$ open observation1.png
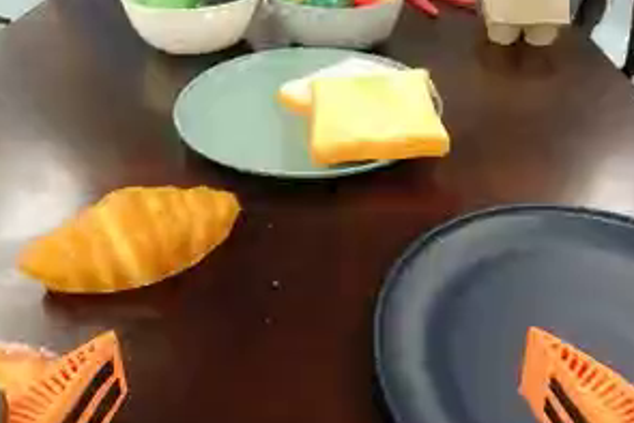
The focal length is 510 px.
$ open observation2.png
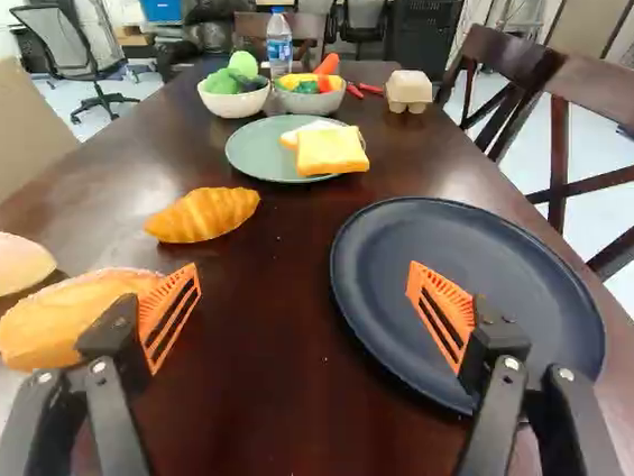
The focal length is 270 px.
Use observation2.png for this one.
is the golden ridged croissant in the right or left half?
left

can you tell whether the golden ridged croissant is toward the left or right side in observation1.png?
left

